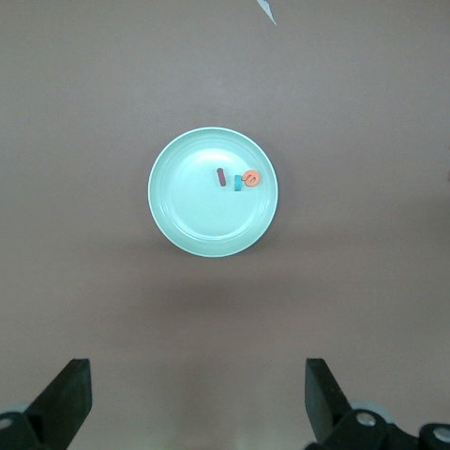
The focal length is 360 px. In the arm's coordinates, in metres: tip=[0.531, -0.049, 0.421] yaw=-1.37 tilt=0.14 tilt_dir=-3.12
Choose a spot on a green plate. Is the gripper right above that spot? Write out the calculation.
Green plate: at (212, 219)
Going straight down, the gripper lands at: (222, 209)
Offset right in the image ~ -0.016 m
Offset up in the image ~ -0.017 m
Image right, in the arm's axes = (cos(yaw), sin(yaw)) = (cos(-1.37), sin(-1.37)) = (0.199, -0.980)
Image up, in the arm's axes = (-sin(yaw), cos(yaw)) = (0.980, 0.199)
Move = offset right * image right + offset up * image up = -0.016 * (0.199, -0.980) + (-0.017) * (0.980, 0.199) = (-0.020, 0.012) m
Target = tip + move = (0.531, -0.049) + (-0.020, 0.012) = (0.511, -0.037) m
Length of the move = sqrt((-0.020)**2 + 0.012**2) = 0.023 m
Lined up (within 0.02 m)? 0.023 >= 0.02, so no
